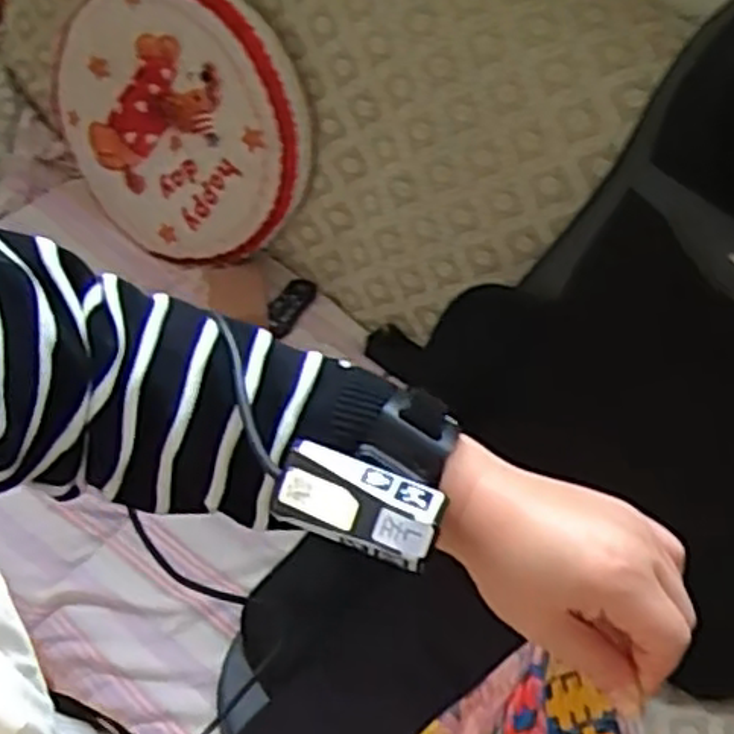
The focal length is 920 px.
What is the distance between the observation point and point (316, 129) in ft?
3.68

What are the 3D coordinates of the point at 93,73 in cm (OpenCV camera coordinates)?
(-34.9, -37.4, 116.7)

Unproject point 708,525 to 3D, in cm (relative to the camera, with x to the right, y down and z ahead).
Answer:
(32.1, 14.8, 86.5)

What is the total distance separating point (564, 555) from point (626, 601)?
3.1 cm

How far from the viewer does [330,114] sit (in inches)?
43.08

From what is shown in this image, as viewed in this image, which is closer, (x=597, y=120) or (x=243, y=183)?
(x=597, y=120)

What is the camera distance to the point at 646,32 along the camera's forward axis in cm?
92.2

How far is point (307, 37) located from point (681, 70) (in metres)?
0.45

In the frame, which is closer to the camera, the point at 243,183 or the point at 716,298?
the point at 716,298

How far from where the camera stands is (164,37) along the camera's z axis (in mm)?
1089

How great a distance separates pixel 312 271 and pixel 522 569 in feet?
2.88

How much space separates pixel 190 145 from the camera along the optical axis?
1.16 m

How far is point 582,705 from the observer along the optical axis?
16.85 inches

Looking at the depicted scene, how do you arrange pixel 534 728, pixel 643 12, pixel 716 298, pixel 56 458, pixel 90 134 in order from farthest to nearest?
pixel 90 134
pixel 643 12
pixel 716 298
pixel 534 728
pixel 56 458

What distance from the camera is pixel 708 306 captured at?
82.5cm

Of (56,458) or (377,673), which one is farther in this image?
(377,673)

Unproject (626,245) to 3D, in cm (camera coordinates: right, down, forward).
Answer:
(24.6, -11.5, 87.0)

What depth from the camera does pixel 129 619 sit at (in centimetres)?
100.6

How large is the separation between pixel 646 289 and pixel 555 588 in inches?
21.01

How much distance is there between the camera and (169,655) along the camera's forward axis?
3.232 ft

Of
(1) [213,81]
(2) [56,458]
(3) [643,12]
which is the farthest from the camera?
(1) [213,81]

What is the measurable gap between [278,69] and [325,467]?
0.83 metres

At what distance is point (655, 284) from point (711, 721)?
1.404ft
